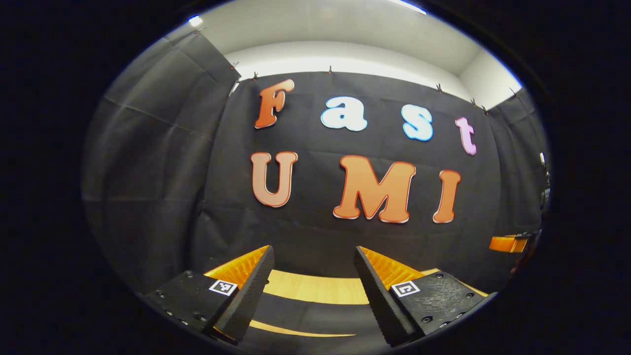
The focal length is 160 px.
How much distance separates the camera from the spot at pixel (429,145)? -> 61.7 centimeters
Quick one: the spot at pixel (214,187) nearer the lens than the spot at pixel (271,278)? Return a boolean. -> false
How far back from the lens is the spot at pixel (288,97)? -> 79.6 centimeters
